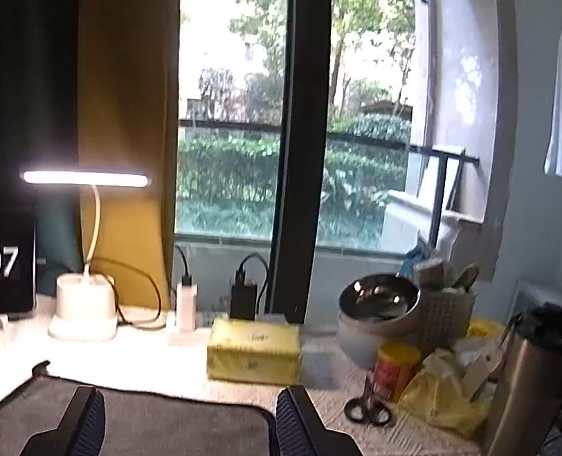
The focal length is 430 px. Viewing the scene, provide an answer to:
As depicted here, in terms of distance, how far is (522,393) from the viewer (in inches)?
14.09

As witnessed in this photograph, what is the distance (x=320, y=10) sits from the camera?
0.700 m

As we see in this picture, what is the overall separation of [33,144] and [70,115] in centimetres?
7.4

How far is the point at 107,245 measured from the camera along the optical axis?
0.615m

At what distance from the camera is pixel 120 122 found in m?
0.561

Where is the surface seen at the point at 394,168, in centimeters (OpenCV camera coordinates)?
(68.7, -36.3, 250.2)

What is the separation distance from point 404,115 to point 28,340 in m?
2.439

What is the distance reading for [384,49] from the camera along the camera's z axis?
2360 millimetres

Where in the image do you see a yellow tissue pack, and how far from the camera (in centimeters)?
(253,351), 51.2 centimeters

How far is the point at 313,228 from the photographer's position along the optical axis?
31.20 inches

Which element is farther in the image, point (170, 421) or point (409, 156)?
point (409, 156)

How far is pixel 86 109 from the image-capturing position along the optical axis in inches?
21.82

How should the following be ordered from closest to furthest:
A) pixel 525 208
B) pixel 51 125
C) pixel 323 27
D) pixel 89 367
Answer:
pixel 89 367, pixel 51 125, pixel 323 27, pixel 525 208

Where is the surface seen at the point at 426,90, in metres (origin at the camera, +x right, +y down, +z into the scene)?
(0.971, -0.897, 2.573)

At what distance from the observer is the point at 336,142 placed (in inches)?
92.44

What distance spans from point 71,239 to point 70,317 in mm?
131

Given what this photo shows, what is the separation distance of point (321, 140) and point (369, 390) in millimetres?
442

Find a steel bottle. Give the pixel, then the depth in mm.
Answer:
[529,391], 352 mm

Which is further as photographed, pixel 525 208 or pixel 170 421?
pixel 525 208
